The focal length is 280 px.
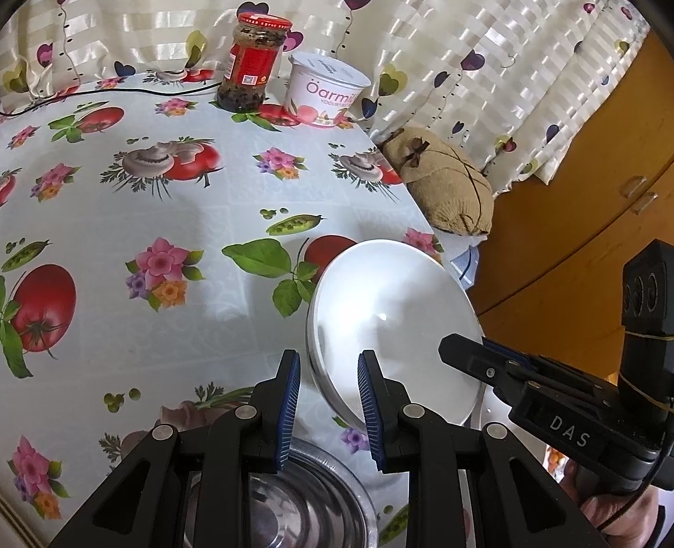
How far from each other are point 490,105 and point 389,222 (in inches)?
24.65

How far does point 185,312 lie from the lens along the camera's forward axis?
15.9 centimetres

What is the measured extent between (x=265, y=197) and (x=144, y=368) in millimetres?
173

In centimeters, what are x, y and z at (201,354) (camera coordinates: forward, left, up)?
(15.0, 8.2, -4.9)

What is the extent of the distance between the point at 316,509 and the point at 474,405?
0.368 feet

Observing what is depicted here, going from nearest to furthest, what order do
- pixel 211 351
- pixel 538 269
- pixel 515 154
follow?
pixel 211 351, pixel 515 154, pixel 538 269

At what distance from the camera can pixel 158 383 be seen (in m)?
0.129

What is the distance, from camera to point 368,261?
0.157 meters

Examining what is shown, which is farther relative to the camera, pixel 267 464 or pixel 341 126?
pixel 341 126

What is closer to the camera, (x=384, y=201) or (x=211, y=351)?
(x=211, y=351)

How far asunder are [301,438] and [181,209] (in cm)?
19.2

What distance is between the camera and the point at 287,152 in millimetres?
290

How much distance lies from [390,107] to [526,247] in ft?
2.008

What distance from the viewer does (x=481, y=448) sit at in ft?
0.196

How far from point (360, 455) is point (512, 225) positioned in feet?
2.906

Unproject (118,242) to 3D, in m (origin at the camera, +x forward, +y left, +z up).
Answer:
(0.158, 0.160, 0.026)

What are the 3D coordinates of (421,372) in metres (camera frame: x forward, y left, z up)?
(0.164, -0.055, -0.062)

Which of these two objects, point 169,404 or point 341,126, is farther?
point 341,126

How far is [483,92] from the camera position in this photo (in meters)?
0.540

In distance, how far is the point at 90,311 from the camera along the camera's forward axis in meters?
0.127

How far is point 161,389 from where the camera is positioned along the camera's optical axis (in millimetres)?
128

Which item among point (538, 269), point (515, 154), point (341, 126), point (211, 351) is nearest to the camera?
point (211, 351)

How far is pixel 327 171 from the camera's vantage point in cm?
29.7
